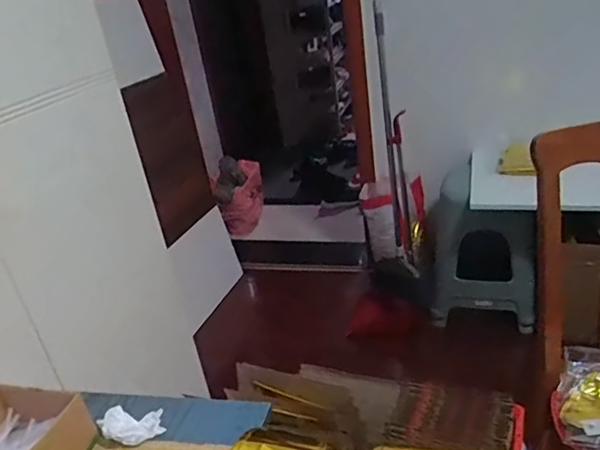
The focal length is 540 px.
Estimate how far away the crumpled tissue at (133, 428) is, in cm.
63.7
